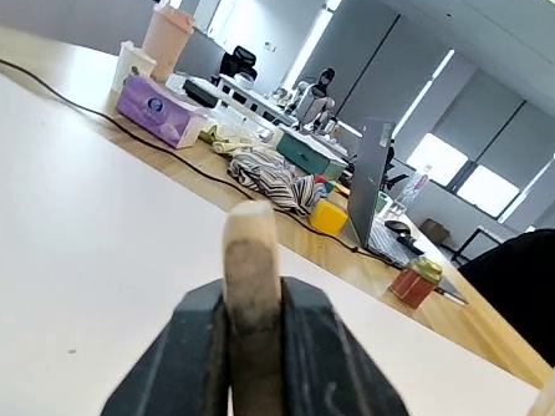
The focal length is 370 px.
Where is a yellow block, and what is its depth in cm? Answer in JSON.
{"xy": [327, 217], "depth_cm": 68.3}
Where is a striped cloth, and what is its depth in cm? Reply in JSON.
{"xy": [261, 170], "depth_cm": 70.0}
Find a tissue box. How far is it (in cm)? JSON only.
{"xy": [144, 104], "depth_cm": 62.9}
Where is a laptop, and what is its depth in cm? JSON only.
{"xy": [372, 234], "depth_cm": 78.9}
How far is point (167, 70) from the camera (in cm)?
87.2
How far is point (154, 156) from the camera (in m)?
0.543
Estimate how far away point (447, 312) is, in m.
0.635
